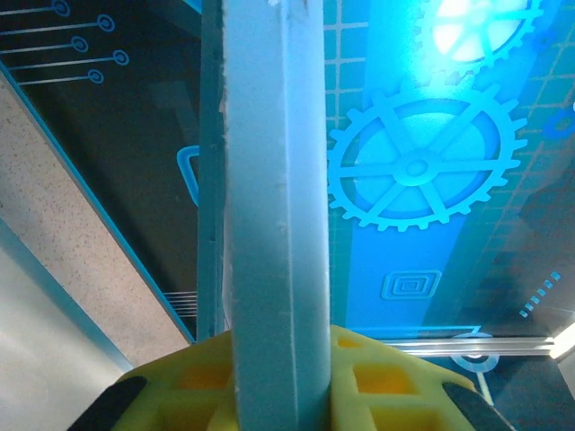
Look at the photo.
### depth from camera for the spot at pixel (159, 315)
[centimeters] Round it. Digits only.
74

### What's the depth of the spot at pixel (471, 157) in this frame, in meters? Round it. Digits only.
0.49

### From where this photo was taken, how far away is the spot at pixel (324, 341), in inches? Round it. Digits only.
2

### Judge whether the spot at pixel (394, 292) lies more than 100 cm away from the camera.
No.

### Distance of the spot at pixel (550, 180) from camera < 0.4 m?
No.

